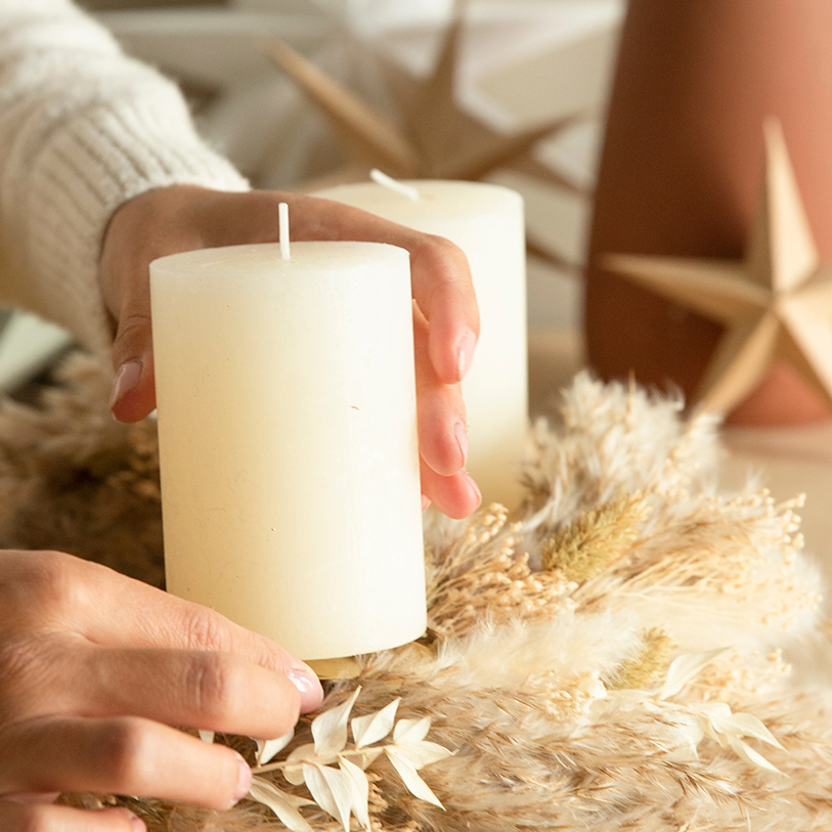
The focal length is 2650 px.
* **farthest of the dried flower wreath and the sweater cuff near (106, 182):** The sweater cuff.
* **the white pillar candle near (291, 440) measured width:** 6.3 centimetres.
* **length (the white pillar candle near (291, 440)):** 10.3 centimetres.
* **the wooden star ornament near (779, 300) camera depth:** 97.9 centimetres.
